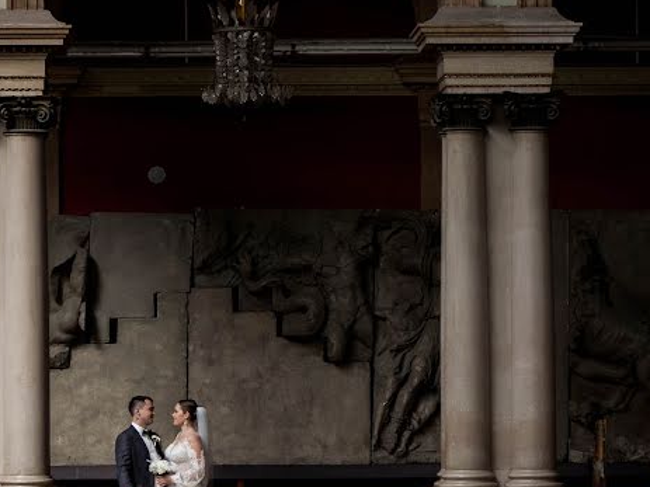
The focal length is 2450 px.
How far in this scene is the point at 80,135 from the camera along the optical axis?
19330mm

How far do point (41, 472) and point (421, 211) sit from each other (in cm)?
433

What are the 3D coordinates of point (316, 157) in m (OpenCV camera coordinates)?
(-0.07, -0.68, 19.36)

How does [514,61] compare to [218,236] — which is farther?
[218,236]

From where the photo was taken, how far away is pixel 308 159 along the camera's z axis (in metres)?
19.4

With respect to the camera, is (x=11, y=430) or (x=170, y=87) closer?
(x=11, y=430)

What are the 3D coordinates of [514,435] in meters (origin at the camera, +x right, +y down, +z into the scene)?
(1.24, 1.26, 15.97)

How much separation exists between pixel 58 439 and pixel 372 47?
3.98 meters

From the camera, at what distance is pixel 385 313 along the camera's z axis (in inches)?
738

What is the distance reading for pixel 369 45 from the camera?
17.0 meters

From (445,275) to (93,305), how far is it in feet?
12.2

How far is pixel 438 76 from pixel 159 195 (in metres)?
3.83

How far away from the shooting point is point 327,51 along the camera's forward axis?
17.1 meters

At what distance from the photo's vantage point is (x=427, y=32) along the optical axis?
1591cm

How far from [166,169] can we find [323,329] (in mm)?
1842

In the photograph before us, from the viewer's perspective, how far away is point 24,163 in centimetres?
1582

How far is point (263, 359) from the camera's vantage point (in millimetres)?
18663

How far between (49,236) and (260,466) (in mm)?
2383

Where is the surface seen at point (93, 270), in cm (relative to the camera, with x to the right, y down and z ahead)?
(-176, 20, 1877)

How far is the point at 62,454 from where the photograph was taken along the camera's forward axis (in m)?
18.5

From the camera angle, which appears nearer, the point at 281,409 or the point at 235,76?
the point at 235,76
